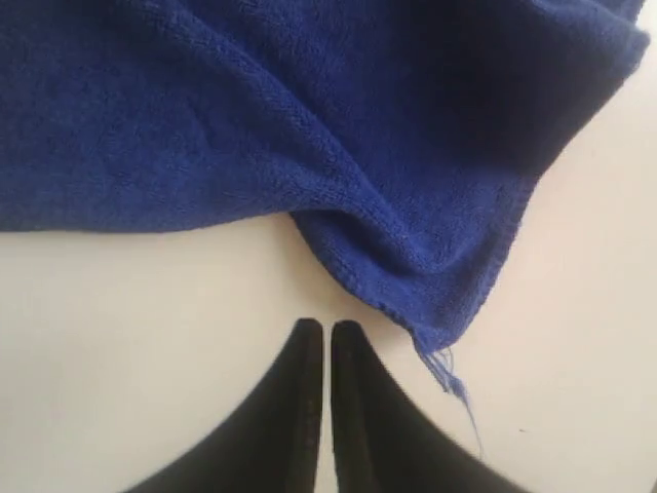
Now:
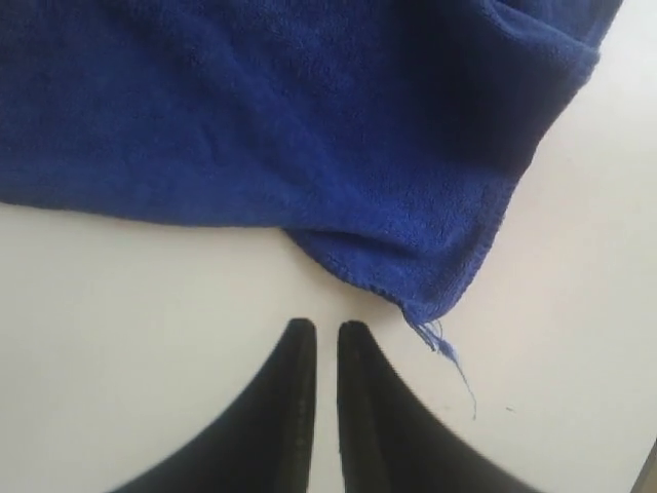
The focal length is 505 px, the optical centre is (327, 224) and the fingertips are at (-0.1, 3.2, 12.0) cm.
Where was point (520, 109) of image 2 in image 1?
[549, 105]
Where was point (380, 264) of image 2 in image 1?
[387, 277]
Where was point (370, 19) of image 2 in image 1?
out of view
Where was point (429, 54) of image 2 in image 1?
[439, 35]
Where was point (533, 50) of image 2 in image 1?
[571, 30]
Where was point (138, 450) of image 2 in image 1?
out of view
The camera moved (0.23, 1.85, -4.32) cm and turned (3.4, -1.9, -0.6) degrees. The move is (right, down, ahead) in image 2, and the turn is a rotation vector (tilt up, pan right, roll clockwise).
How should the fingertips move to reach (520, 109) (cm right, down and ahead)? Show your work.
Match in image 1: (549, 105)
Lens distortion: small
Without the rotation = (549, 105) rotated by (-3.4, 1.9, 0.6) degrees = (568, 137)
Disparity in x = 568 - 520 = 48 px
Pixels from centre = 568 - 327 = 241 px
Depth = (focal length · move right - pixels from centre · move ahead) / disparity = (505 · 0.23 - 241 · (-4.32)) / 48 = (116.15 - (-1041.12)) / 48 = 1157.27 / 48 = 24.1 cm
Right of the camera = (x - centre x) · depth / focal length = (520 - 327) · 24.1 / 505 = 9.2 cm
Down from the camera = (y - centre y) · depth / focal length = (109 - 224) · 24.1 / 505 = -5.5 cm
Offset = (right, down, depth) - fingertips = (9.2, -5.5, 24.1) - (-0.1, 3.2, 12.0) = (9.3, -8.7, 12.1) cm
Is that point where the fingertips would close? no
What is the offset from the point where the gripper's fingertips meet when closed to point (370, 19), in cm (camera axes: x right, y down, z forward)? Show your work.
Match in image 1: out of view, so can't triangulate
Depth by eye ≈ 23.4 cm
Right of the camera = (x - centre x) · depth / focal length = (370 - 327) · 23.4 / 505 = 2.0 cm
Down from the camera = (y - centre y) · depth / focal length = (19 - 224) · 23.4 / 505 = -9.5 cm
Offset = (right, down, depth) - fingertips = (2.0, -9.5, 23.4) - (-0.1, 3.2, 12.0) = (2.1, -12.7, 11.4) cm
Is that point where the fingertips would close? no
